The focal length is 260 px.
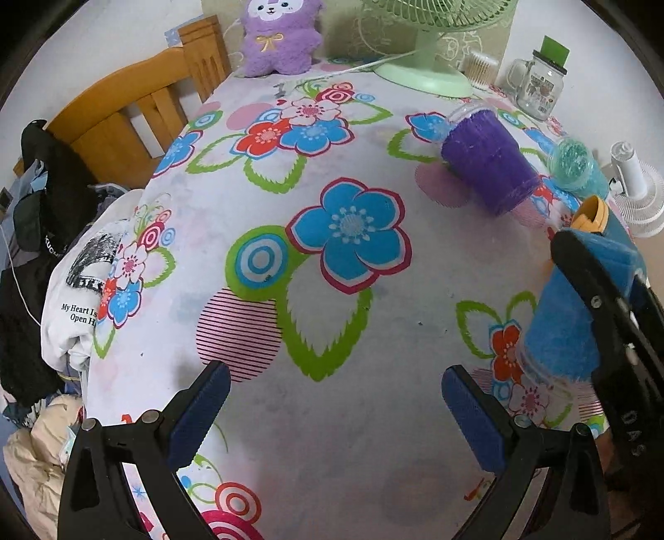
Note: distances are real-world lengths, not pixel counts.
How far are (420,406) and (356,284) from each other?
84 millimetres

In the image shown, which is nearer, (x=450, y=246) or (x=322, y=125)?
(x=450, y=246)

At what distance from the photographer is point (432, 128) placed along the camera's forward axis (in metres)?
0.23

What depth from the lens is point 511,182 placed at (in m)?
0.14

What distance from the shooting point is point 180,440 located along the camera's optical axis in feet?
0.20

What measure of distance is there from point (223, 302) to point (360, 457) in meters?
0.13

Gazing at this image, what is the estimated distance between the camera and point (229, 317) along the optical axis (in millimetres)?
151

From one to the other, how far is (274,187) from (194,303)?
110mm

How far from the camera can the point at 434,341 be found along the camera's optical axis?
14.4 centimetres

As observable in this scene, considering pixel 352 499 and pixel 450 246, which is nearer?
pixel 352 499

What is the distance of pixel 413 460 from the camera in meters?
0.12

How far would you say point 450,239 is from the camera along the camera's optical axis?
0.17 m

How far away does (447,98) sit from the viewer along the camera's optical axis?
0.27 meters

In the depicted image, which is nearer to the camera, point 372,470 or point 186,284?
point 372,470

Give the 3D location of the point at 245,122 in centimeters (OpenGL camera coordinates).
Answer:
(-10.6, 19.7, -24.1)

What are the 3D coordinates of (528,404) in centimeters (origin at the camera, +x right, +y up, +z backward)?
(13.2, -7.8, -12.3)
